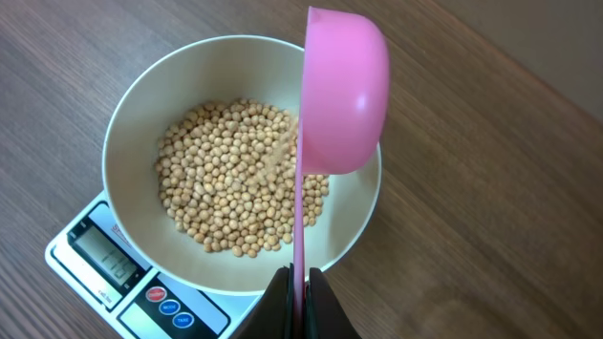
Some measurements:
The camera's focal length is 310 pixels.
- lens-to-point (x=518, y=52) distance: 385 mm
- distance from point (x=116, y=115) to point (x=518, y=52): 447 mm
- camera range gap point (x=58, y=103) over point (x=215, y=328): 51 mm
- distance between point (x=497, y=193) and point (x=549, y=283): 97 mm
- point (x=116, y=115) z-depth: 182 mm
